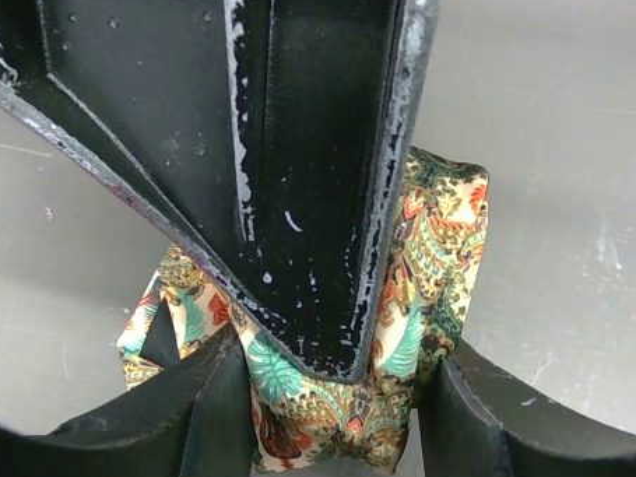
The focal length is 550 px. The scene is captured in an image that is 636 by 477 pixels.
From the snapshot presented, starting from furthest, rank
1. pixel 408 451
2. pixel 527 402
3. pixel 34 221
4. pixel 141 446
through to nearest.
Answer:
1. pixel 34 221
2. pixel 408 451
3. pixel 527 402
4. pixel 141 446

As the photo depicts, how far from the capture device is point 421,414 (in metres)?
0.129

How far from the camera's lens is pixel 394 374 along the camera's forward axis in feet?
0.364

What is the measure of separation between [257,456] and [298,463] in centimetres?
1.1

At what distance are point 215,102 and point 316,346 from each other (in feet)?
0.164

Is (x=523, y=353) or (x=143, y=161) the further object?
(x=523, y=353)

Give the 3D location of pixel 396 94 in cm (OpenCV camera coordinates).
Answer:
(0.9, -1.7, 6.5)

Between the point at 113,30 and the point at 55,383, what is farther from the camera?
the point at 55,383

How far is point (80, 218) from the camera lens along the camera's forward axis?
6.59 inches

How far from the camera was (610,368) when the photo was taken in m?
0.146

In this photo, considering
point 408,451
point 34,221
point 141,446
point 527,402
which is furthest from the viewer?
point 34,221

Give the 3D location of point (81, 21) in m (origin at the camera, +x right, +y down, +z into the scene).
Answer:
(-0.033, -0.030, 0.077)

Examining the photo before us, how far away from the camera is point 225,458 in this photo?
100mm

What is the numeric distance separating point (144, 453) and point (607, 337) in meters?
0.132

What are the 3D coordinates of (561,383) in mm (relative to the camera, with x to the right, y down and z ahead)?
(67, 40, 146)

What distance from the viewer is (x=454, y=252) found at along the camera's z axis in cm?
11.0

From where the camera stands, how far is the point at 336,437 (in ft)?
0.393

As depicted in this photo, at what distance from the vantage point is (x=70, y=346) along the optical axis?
160mm

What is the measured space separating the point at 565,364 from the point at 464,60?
0.094 meters

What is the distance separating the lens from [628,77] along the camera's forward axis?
0.162m

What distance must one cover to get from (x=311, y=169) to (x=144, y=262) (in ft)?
0.324

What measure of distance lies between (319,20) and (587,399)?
12.8cm

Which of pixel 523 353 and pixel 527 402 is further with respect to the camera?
pixel 523 353
